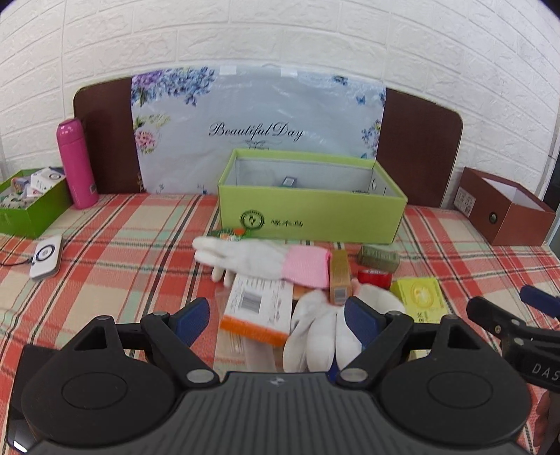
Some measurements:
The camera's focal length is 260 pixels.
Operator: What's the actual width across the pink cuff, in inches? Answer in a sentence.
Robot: From the image, the width of the pink cuff is estimated at 2.1 inches.
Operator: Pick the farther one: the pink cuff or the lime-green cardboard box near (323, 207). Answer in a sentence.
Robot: Between the pink cuff and the lime-green cardboard box near (323, 207), the more distant from the lens is the lime-green cardboard box.
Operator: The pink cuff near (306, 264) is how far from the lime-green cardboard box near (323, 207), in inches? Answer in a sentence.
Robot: Between the lime-green cardboard box near (323, 207) and the pink cuff near (306, 264), the distance is 3.9 inches.
